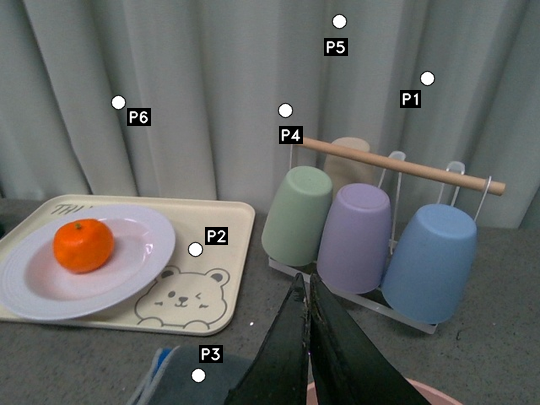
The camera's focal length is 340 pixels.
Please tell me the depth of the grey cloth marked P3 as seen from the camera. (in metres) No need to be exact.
Approximately 0.33m

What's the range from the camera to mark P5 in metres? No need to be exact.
Approximately 0.45m

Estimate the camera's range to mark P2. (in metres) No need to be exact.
Approximately 0.51m

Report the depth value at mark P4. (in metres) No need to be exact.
Approximately 0.49m

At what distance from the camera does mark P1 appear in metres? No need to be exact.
Approximately 0.49m

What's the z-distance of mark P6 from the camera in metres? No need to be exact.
Approximately 0.53m

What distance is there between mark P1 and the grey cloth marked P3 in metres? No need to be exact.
Approximately 0.49m

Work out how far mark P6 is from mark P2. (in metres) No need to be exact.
Approximately 0.26m

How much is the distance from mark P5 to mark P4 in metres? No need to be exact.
Approximately 0.14m

